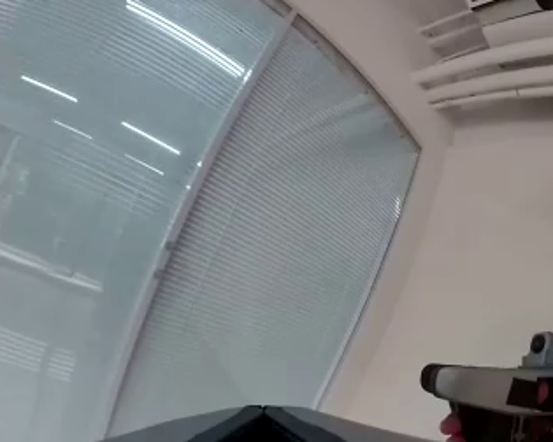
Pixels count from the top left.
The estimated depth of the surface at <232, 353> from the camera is 1.04 meters.
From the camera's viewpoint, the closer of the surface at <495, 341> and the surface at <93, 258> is the surface at <93, 258>.
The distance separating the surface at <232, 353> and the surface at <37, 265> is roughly 0.83 meters.
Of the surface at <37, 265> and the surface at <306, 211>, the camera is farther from the surface at <306, 211>.
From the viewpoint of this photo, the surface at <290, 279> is 1.19 meters away.
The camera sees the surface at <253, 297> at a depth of 1.09 meters.
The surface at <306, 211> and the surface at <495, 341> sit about 1.24 meters from each other.
